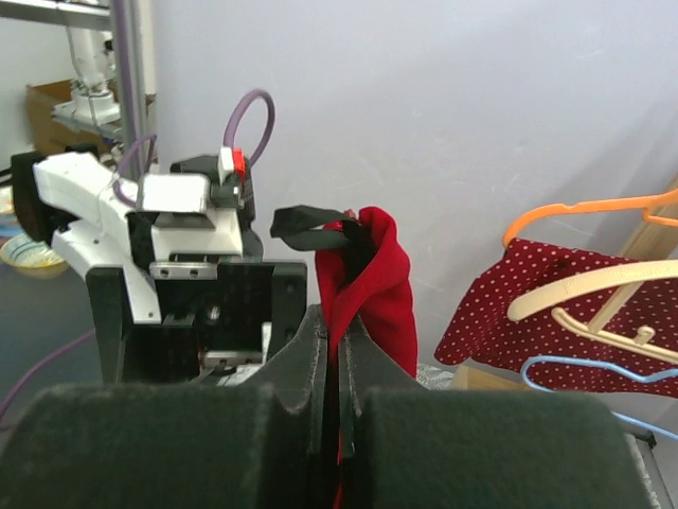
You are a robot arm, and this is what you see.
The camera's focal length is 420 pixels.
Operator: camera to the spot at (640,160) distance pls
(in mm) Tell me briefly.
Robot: The spot at (640,160) has a depth from the camera of 556 millimetres.
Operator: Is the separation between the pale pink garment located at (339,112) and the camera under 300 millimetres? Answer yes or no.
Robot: This photo doesn't show any pale pink garment.
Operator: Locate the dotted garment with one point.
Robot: (496,292)
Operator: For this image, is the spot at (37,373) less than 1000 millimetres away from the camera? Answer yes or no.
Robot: Yes.
